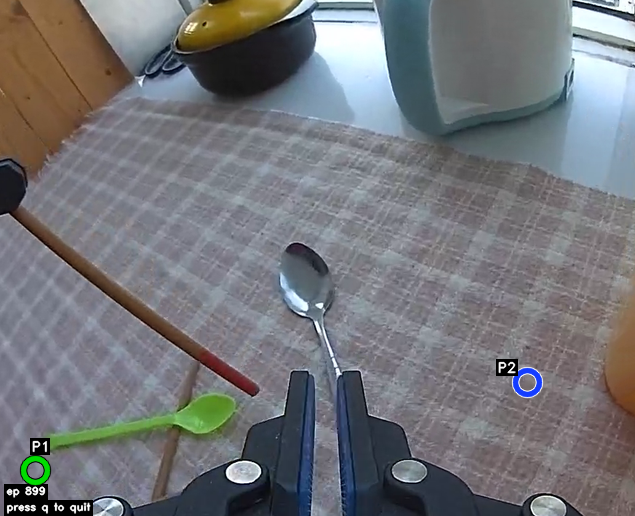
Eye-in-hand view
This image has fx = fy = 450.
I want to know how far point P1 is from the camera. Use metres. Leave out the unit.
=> 0.270
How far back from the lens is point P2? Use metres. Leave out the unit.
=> 0.216
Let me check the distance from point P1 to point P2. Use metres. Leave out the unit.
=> 0.353
